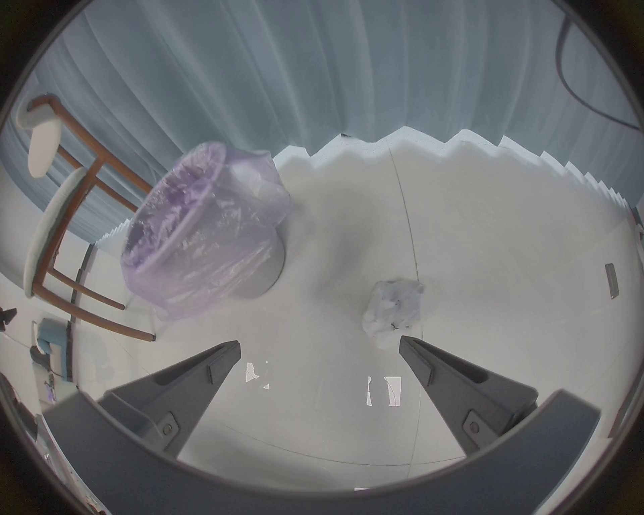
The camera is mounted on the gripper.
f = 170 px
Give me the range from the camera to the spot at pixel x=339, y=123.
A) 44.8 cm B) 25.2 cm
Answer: A
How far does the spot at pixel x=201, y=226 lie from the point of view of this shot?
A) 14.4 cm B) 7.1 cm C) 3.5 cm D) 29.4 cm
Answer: A
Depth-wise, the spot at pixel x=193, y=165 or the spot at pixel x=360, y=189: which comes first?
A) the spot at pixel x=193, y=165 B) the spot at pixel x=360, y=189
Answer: A
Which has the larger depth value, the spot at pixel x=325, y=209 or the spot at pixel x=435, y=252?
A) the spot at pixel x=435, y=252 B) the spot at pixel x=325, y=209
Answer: B
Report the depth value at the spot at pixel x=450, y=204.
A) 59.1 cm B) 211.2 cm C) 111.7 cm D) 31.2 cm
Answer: D
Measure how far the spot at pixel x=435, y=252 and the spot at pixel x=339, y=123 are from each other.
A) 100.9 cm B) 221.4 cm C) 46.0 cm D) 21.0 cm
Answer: C
